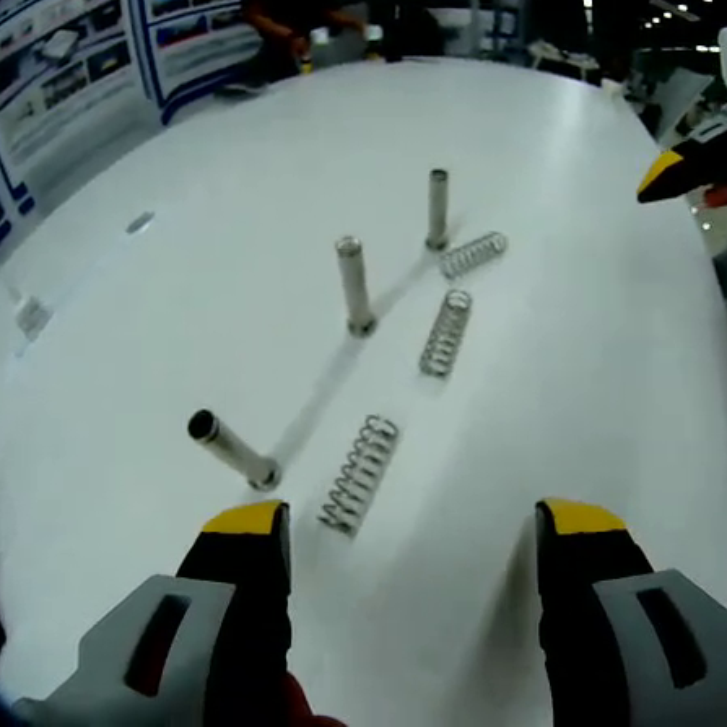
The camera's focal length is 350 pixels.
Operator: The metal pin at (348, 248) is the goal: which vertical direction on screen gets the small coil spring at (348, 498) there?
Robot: Up
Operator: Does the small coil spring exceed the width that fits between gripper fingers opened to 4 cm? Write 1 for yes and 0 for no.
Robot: 0
